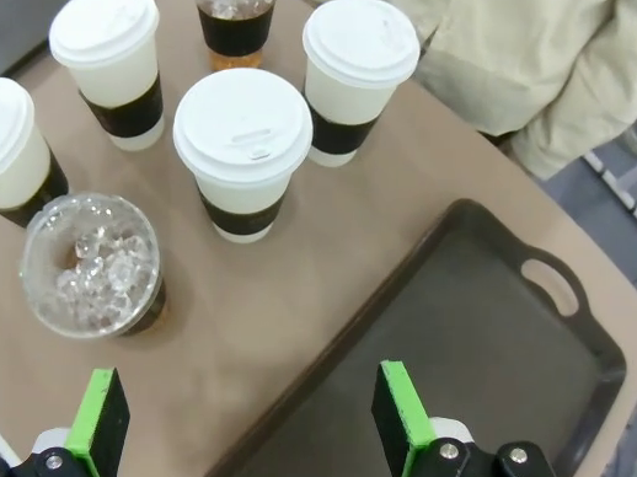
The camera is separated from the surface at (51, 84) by 438mm.
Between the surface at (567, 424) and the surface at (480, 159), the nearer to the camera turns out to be the surface at (567, 424).
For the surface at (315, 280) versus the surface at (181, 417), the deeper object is the surface at (315, 280).
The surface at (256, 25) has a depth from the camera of 387mm.
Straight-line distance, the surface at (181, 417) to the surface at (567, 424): 392mm.
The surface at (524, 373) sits 410mm from the camera.
